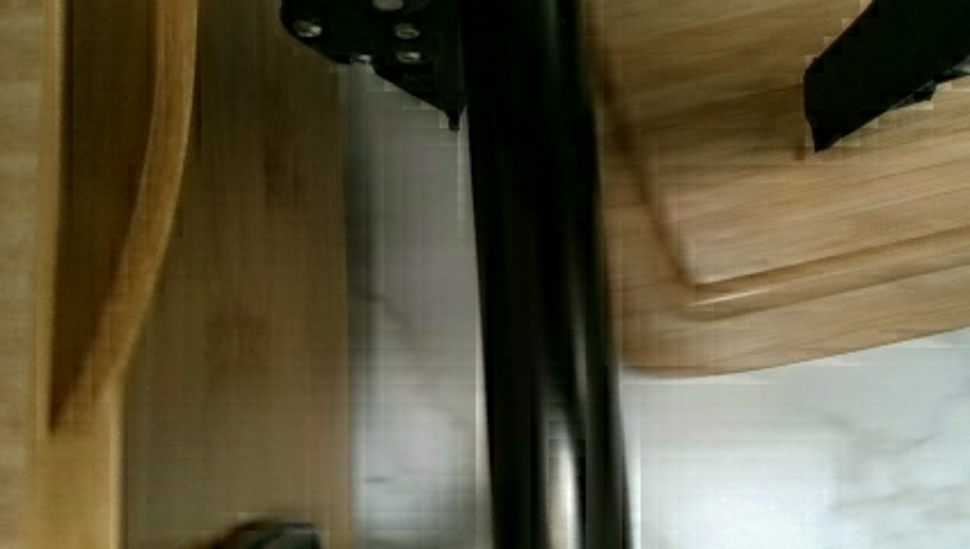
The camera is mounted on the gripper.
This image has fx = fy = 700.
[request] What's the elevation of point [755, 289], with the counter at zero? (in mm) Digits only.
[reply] 16
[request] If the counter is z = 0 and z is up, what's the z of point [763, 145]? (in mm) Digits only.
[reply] 17
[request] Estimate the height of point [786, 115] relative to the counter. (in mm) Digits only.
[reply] 17
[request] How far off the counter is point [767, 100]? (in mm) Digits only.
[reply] 17
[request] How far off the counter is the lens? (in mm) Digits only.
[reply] 199
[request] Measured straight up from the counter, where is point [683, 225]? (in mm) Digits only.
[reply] 17
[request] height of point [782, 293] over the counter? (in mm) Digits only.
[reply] 16
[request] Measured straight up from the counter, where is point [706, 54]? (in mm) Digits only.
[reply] 18
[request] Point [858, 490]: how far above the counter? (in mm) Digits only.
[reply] 0
